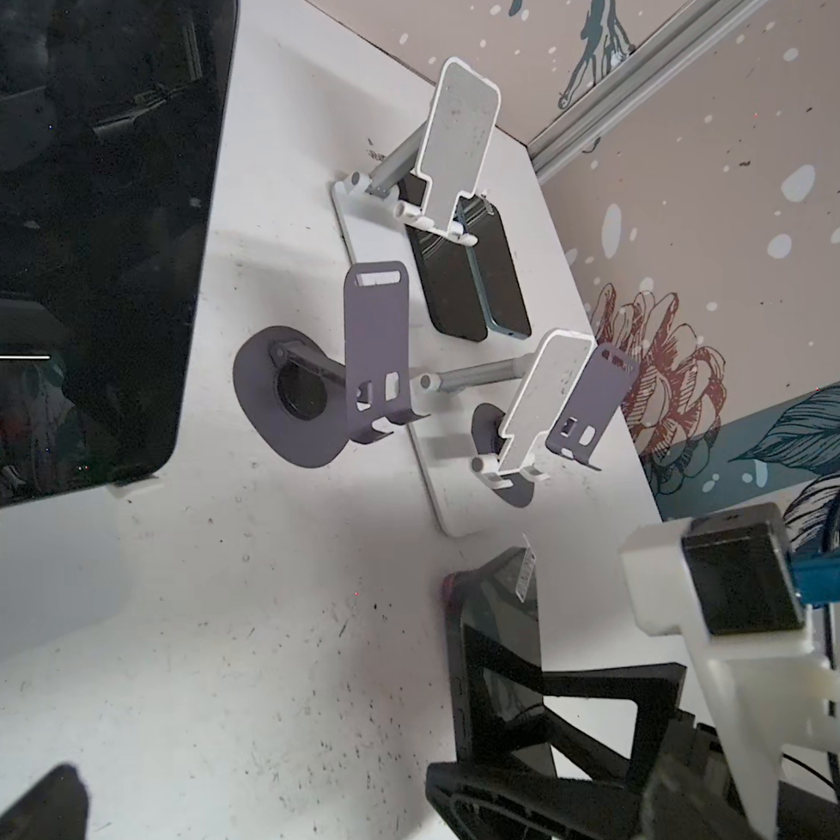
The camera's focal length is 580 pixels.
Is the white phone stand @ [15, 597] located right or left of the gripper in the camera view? Left
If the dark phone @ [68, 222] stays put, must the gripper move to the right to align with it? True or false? False
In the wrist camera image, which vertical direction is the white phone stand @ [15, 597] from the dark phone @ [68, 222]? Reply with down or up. Down
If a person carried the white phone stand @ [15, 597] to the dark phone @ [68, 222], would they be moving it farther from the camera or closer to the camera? Closer
